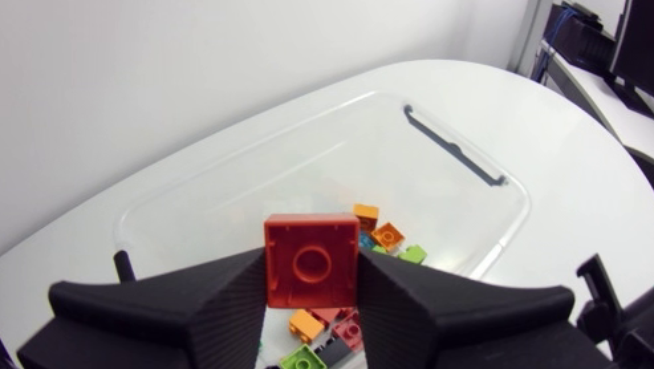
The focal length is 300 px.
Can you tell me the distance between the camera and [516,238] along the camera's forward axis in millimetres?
378

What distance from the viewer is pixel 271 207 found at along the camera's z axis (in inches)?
11.00

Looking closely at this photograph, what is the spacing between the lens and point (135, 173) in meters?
0.442

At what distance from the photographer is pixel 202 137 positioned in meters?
0.508

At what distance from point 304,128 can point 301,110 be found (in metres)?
0.318

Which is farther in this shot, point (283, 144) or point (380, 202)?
point (380, 202)

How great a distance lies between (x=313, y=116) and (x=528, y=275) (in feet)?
1.176

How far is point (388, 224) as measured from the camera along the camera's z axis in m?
0.364

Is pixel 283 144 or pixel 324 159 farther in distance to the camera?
pixel 324 159

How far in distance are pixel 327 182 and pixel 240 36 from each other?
295mm

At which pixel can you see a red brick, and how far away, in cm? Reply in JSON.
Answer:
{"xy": [311, 258], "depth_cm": 10.2}

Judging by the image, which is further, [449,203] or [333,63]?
[333,63]

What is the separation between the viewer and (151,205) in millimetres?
195

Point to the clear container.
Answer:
(455,157)

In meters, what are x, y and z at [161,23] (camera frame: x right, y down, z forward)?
(-0.228, -0.223, 0.327)

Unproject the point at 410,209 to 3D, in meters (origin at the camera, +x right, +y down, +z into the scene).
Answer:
(0.098, 0.029, 0.343)

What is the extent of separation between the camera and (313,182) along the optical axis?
296 mm

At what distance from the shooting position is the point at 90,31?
262 mm

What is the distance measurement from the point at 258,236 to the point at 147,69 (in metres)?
0.299
